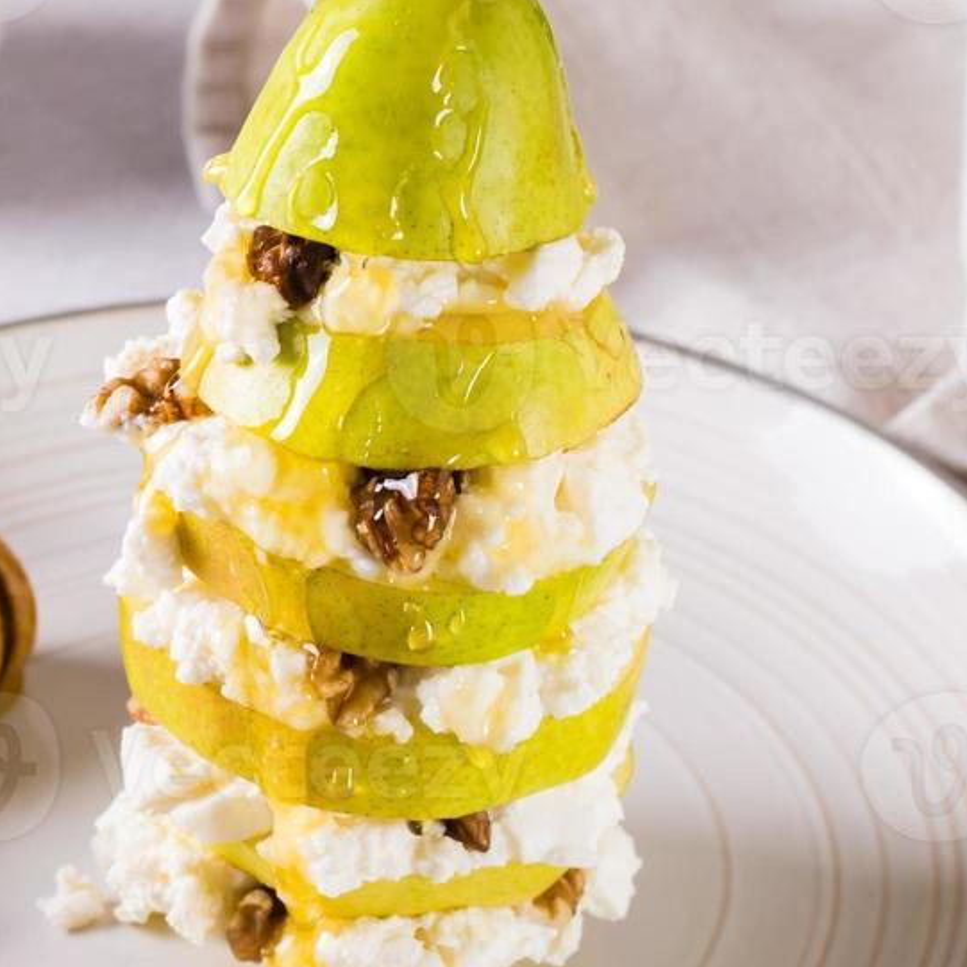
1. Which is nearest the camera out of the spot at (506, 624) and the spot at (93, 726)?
spot at (506, 624)
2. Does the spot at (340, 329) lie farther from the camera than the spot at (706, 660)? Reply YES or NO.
NO
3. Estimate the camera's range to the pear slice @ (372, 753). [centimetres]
58.3
